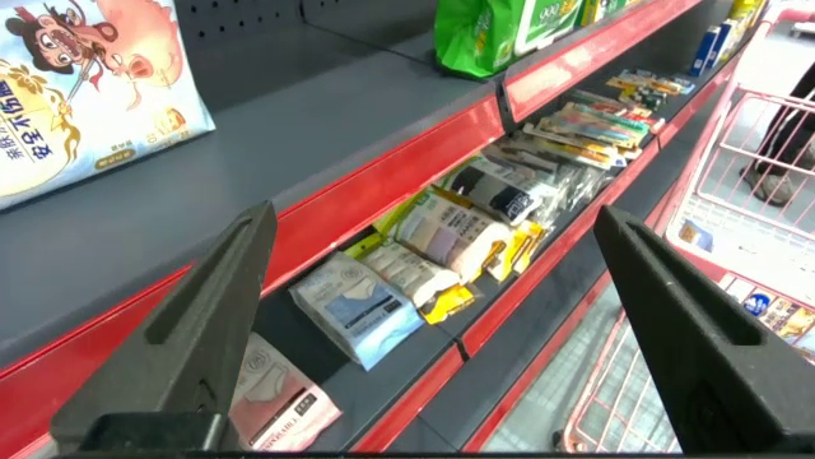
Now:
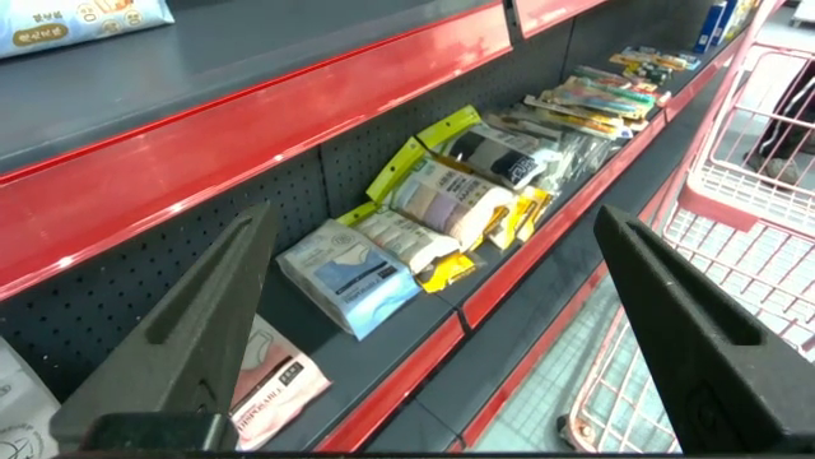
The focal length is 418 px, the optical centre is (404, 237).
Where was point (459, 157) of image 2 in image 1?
[460, 191]
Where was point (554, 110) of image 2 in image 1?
[551, 139]
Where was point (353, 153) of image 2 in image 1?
hidden
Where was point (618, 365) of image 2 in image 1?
[612, 381]
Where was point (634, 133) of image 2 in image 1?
[628, 161]
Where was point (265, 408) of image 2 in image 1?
[283, 437]
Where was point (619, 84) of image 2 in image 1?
[615, 110]
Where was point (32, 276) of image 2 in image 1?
hidden
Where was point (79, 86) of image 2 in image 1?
[151, 213]
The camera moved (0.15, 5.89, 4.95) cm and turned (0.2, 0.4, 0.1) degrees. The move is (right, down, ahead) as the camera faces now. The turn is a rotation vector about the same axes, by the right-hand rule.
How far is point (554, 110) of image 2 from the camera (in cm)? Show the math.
Same point in image 1: (551, 139)
Lens distortion: small
Corrected for the turn = (551, 139) rotated by (-0.2, -0.4, -0.1) degrees = (547, 141)
Parallax in y = 141 - 110 = 31 px
Pixels from centre = 141 - 237 = -96 px
Depth = (focal length * move down - pixels from centre * move ahead) / parallax = (418 * 5.89 - (-96) * 4.95) / 31 = (2462.02 - (-475.2)) / 31 = 2937.22 / 31 = 94.7 cm
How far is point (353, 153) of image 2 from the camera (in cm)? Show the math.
Same point in image 1: hidden, so can't triangulate
Depth ≈ 72.7 cm
